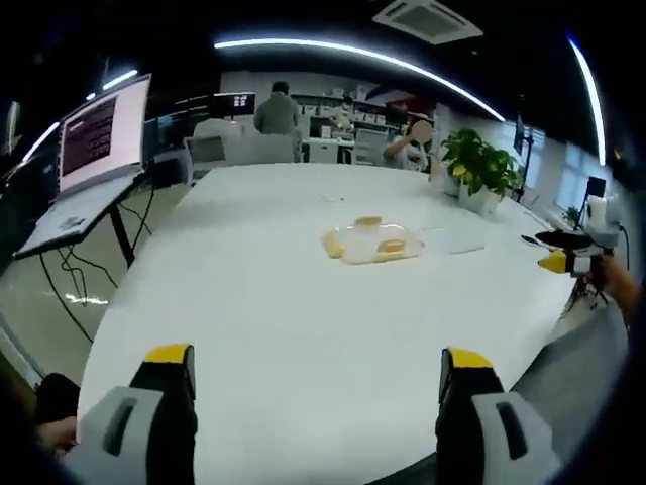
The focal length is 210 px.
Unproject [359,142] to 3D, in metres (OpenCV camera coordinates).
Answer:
(0.619, -1.699, 3.038)

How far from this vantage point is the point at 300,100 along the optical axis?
14.065ft

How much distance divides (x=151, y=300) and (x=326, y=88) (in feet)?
18.71

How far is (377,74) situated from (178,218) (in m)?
5.68

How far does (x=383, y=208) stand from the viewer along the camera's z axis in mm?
579

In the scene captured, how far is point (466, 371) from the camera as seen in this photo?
0.227 ft

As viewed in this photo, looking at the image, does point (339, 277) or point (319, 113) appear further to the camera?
point (319, 113)

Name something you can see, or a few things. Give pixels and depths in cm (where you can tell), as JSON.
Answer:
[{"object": "clear container", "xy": [371, 244]}, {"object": "white desk", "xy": [283, 333], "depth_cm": 22.9}]

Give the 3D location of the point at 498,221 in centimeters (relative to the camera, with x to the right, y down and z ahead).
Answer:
(71.9, -11.5, 63.5)

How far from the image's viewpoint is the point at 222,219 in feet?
1.53

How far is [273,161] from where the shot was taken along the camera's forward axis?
1.40 meters

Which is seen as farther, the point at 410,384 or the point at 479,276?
the point at 479,276

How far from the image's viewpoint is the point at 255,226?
44.2cm

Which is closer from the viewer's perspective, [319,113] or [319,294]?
[319,294]

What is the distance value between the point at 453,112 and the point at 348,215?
20.451 feet

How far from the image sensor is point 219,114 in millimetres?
2780

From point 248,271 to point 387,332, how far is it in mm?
220

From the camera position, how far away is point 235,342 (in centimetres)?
21.1
